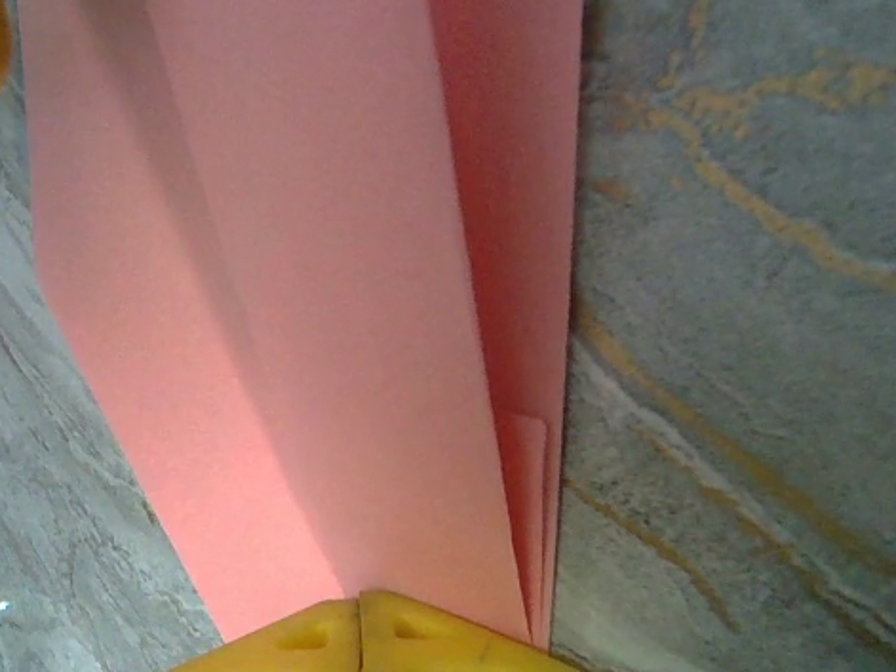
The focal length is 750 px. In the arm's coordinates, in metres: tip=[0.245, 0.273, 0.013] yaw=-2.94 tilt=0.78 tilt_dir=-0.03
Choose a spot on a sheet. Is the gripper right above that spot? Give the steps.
Sheet: pixel (316, 276)
Spot straight below the gripper: (375, 625)
Error right in the image ≈ -0.004 m
Error up in the image ≈ 0.045 m
Image right, in the arm's axes = (cos(yaw), sin(yaw)) = (cos(-2.94), sin(-2.94)) = (-0.980, -0.200)
Image up, in the arm's axes = (-sin(yaw), cos(yaw)) = (0.200, -0.980)
Move = error right × image right + error up × image up = -0.004 × (-0.980, -0.200) + 0.045 × (0.200, -0.980) = (0.013, -0.043) m
New position = tip + move = (0.245, 0.273) + (0.013, -0.043) = (0.258, 0.230) m
Distance to move = √(0.013² + (-0.043)²) = 0.045 m
Lined up (within 0.02 m)? 0.045 ≥ 0.02, so no
